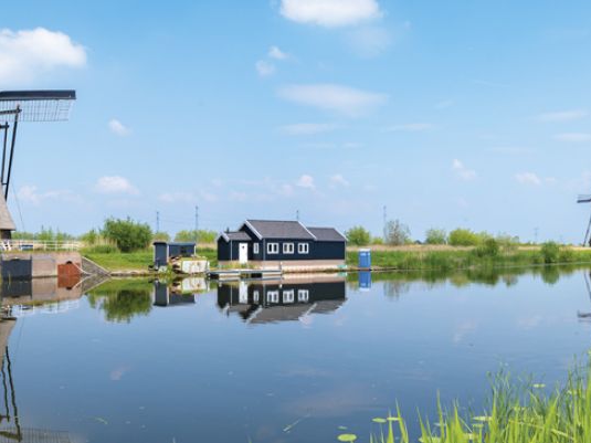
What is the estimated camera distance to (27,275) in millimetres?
34139

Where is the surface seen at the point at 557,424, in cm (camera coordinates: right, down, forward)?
(235, 183, 556)

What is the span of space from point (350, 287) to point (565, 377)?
2132 centimetres

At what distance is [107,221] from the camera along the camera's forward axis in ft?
163

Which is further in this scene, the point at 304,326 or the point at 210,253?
the point at 210,253

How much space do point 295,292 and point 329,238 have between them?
2067cm

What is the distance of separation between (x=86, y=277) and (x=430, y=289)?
21.4 meters

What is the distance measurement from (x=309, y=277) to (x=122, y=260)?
1458cm

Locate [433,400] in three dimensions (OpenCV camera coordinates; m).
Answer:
(2.16, 2.82, 9.56)

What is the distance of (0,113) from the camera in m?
34.3

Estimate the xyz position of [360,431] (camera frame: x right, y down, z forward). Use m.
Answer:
(0.86, 2.78, 7.95)

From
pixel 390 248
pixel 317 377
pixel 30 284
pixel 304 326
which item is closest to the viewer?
pixel 317 377

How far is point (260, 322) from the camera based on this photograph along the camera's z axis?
18.8 meters

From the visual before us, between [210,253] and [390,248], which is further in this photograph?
[390,248]

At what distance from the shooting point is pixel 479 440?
5.30 meters

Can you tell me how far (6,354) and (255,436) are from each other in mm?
7800

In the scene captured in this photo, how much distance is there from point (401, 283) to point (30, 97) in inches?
968

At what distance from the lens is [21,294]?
86.2ft

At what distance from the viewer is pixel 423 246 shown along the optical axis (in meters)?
67.0

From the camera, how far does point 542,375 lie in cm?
1136

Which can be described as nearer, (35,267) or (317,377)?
(317,377)

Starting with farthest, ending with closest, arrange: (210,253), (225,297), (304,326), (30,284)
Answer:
(210,253) > (30,284) > (225,297) > (304,326)

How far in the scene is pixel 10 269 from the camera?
32972 millimetres
